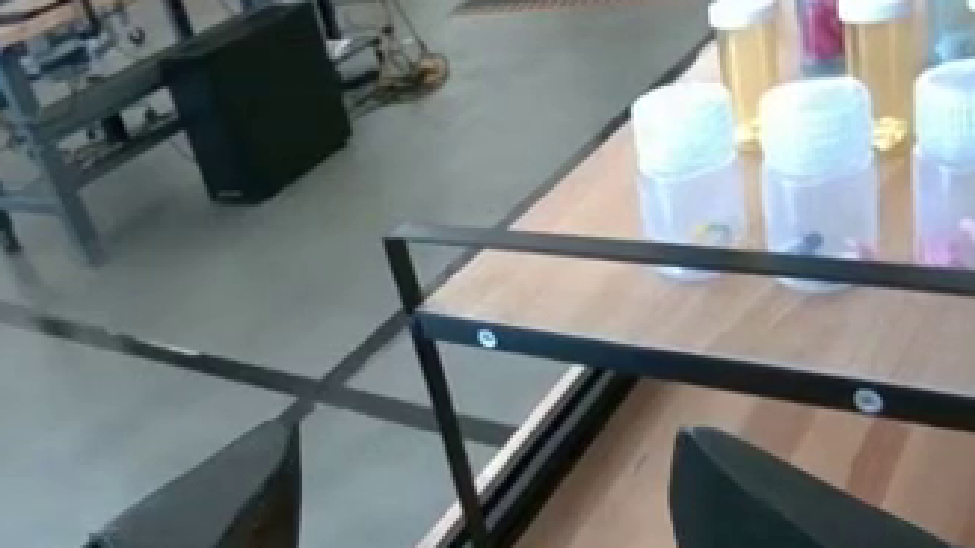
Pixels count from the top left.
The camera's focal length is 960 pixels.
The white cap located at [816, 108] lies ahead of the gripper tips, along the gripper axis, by 0.190 m.
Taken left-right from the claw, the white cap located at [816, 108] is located 0.107 m right.
